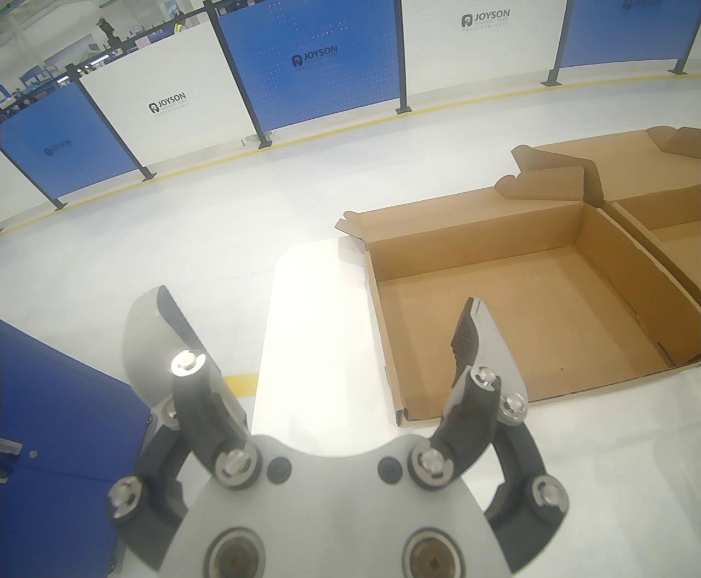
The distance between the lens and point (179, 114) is 259.5 centimeters.
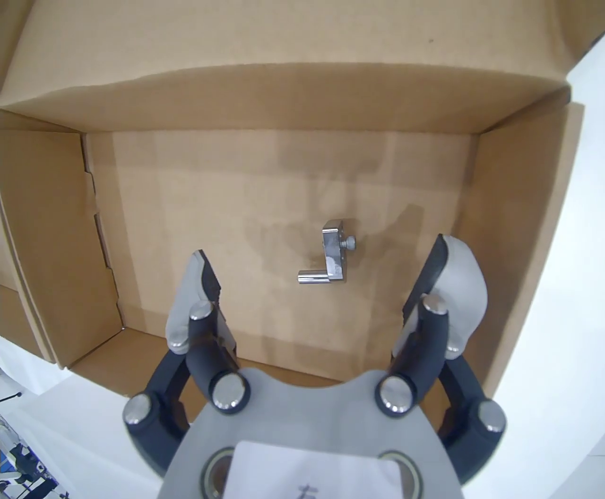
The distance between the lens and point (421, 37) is 7.2 centimeters.
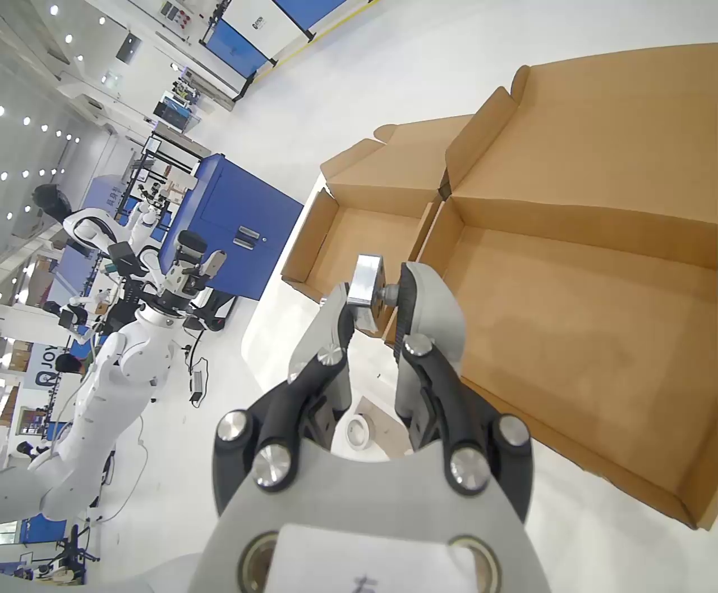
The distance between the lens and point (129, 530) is 237.6 centimeters.
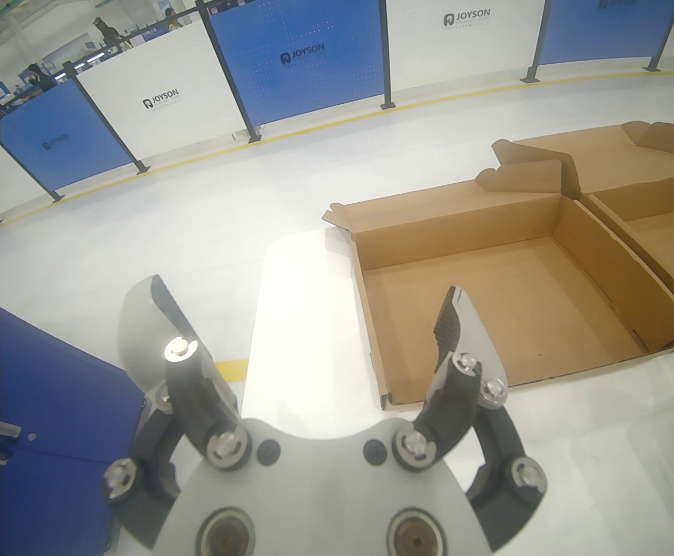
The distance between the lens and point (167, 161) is 304.0 centimeters.
